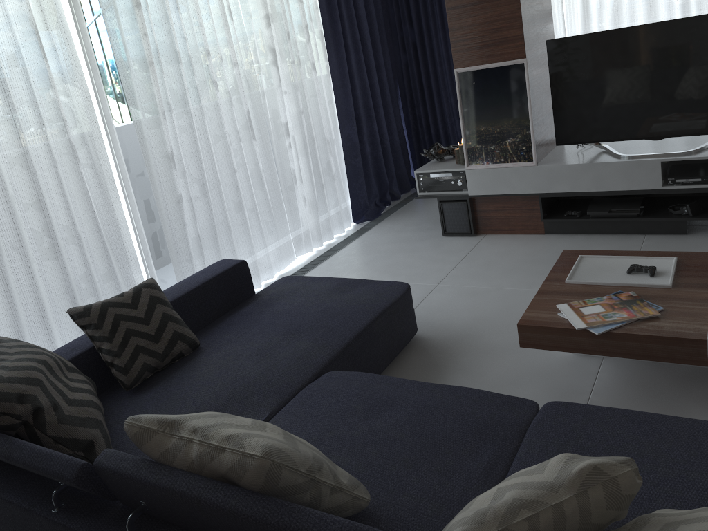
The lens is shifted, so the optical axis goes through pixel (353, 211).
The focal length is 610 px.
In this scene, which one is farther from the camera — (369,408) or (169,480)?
(369,408)

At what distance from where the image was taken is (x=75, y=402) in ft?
6.40

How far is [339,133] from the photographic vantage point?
16.8ft

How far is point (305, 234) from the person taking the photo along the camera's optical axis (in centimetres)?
471

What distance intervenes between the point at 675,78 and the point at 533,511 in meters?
3.31

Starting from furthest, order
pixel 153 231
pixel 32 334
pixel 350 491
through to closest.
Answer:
pixel 153 231
pixel 32 334
pixel 350 491

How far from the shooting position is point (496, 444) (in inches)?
69.0

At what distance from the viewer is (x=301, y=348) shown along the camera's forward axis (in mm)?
2516

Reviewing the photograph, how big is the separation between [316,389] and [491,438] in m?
0.70

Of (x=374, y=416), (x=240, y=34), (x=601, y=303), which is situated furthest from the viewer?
(x=240, y=34)

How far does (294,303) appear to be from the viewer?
118 inches

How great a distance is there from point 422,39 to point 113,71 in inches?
123

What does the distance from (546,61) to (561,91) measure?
0.42m

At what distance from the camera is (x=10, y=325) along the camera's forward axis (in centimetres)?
283

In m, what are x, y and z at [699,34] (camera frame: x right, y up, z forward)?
(2.00, 1.02, 3.54)

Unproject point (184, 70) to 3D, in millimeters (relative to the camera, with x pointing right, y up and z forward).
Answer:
(-1035, 859, 3724)

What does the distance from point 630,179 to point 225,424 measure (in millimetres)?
3177

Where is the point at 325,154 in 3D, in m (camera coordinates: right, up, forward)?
(-0.23, 0.46, 4.93)

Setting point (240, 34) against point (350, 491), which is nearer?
point (350, 491)

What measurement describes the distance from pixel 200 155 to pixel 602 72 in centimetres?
257

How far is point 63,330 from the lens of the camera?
3093 mm

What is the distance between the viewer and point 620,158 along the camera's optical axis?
384cm

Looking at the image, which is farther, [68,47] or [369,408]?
[68,47]
